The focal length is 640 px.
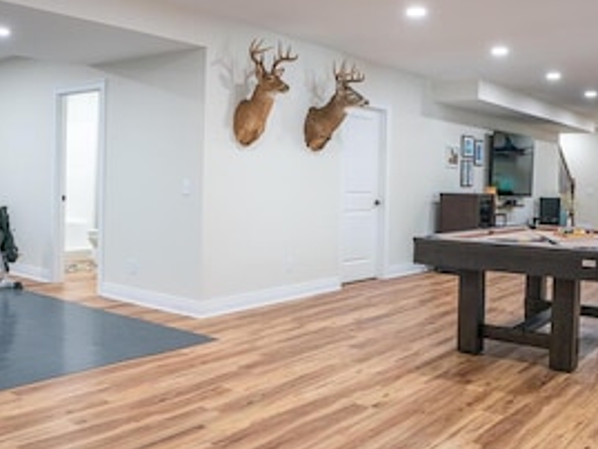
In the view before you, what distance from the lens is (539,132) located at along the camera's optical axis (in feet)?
41.8

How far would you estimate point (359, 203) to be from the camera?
755cm

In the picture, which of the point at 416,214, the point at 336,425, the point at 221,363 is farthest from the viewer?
the point at 416,214

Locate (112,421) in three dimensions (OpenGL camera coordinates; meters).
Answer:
(-0.93, -0.96, -3.19)

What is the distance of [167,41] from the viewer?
16.6 feet

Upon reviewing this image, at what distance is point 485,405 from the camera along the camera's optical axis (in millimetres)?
3534

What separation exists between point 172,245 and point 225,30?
195 centimetres

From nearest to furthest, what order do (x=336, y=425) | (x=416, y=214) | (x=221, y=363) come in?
(x=336, y=425) < (x=221, y=363) < (x=416, y=214)

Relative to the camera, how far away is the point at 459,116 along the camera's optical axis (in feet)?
31.1

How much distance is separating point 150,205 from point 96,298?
45.1 inches

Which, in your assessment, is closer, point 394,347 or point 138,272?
point 394,347

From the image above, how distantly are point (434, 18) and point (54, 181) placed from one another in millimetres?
4455

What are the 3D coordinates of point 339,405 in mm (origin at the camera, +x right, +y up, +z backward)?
(207, -954, -3479)

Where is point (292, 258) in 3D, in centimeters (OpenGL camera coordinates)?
(-8, -32, -637)

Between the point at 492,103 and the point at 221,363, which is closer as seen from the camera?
the point at 221,363

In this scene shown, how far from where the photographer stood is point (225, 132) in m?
5.55

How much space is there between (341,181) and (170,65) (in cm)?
231

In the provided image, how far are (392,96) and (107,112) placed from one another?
344cm

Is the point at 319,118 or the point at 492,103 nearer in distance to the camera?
the point at 319,118

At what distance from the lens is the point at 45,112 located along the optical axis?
23.5 feet

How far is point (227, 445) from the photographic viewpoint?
2951 mm

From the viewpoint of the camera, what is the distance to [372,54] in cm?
685

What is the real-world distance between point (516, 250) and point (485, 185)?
21.5 feet
